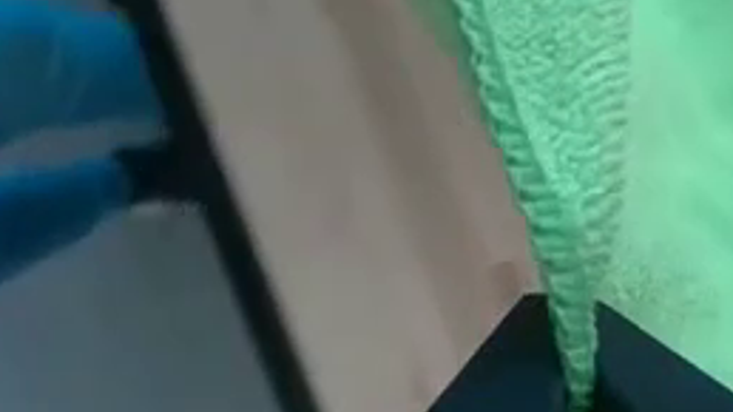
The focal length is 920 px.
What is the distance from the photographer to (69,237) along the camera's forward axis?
1.251 m

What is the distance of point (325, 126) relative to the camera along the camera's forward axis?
393 millimetres

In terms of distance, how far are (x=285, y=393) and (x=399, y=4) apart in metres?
0.178

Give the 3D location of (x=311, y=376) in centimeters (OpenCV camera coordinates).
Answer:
(-2.2, 7.4, 41.5)

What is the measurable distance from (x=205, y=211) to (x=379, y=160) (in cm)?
8.6

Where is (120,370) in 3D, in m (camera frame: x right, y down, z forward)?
(-0.362, 0.247, 1.463)

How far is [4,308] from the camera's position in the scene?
1.531 metres

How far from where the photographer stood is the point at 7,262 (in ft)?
3.754

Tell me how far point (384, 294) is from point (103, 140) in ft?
3.577

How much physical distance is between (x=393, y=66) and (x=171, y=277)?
1077 mm

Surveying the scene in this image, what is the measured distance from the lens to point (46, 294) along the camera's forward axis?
1.494 metres

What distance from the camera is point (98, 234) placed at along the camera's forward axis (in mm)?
1438

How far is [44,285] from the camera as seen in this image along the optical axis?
1.495 metres

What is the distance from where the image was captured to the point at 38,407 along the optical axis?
60.47 inches

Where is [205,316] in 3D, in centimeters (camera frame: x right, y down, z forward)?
(-22.6, 15.9, 139.1)

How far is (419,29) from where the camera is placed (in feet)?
1.216
